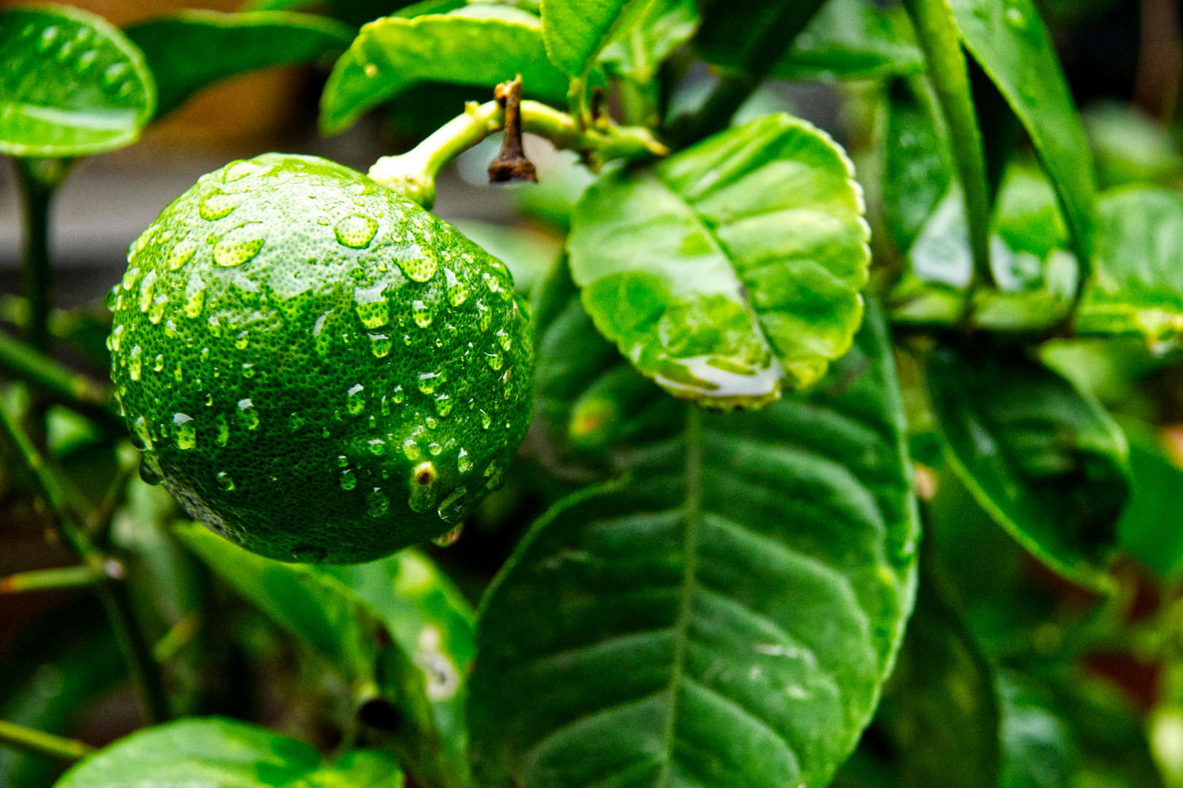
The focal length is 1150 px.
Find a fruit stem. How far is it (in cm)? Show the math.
Pixel: (492, 121)
Endpoints: (374, 163), (648, 130)
Size in pixels = √((648 - 374)² + (163 - 130)²) = 276 px
True size ≈ 3.4 cm
Distance = focal length × true size / size in pixels = 1150 × 3.4 / 276 = 14.2 cm
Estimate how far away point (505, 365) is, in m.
0.138
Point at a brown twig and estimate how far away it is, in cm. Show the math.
Pixel: (513, 138)
Endpoints: (510, 81), (513, 182)
Size in pixels = √((513 - 510)² + (182 - 81)²) = 101 px
True size ≈ 1.2 cm
Distance = focal length × true size / size in pixels = 1150 × 1.2 / 101 = 13.7 cm
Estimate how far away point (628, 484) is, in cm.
18.2
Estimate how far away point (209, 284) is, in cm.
12.5
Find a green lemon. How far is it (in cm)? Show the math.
Pixel: (319, 360)
Endpoints: (134, 246), (499, 477)
Size in pixels = √((499 - 134)² + (477 - 246)²) = 432 px
True size ≈ 4.8 cm
Distance = focal length × true size / size in pixels = 1150 × 4.8 / 432 = 12.8 cm
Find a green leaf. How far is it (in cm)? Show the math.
Pixel: (728, 263)
Endpoints: (591, 315), (863, 206)
Size in pixels = √((863 - 591)² + (315 - 206)²) = 293 px
True size ≈ 3.8 cm
Distance = focal length × true size / size in pixels = 1150 × 3.8 / 293 = 14.9 cm
